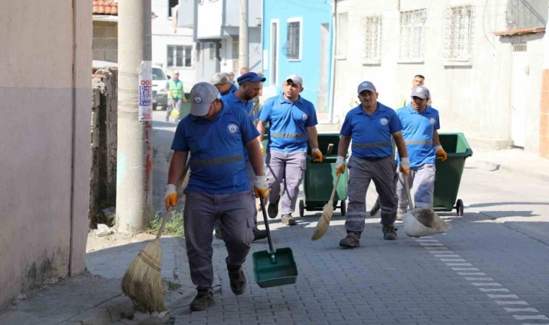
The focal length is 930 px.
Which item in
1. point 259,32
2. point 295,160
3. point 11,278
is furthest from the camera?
point 259,32

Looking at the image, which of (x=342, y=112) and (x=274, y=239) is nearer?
(x=274, y=239)

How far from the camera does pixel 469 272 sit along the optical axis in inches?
337

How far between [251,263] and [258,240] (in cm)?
140

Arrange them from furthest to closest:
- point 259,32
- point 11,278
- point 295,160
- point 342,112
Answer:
point 259,32 > point 342,112 > point 295,160 > point 11,278

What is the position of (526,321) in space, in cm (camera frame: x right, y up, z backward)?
(182, -114, -673)

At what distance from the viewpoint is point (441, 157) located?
11.9 metres

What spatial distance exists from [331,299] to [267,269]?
0.60m

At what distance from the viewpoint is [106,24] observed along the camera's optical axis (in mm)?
21719

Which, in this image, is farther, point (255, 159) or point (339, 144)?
point (339, 144)

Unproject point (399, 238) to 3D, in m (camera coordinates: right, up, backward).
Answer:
(1.43, -0.87, -10.69)

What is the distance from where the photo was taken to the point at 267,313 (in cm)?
711

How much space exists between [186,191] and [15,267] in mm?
1407

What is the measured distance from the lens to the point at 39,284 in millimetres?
7199

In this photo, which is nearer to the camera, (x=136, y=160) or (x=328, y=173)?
(x=136, y=160)

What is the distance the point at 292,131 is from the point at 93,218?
2.63 m

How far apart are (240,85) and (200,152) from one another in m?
3.00

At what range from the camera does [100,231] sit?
10.5 metres

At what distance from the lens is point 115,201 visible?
11766mm

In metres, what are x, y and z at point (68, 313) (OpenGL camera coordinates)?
(-1.45, -1.07, -6.59)

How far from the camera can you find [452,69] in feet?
79.4

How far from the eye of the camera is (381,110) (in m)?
10.1

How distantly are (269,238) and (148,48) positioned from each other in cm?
349
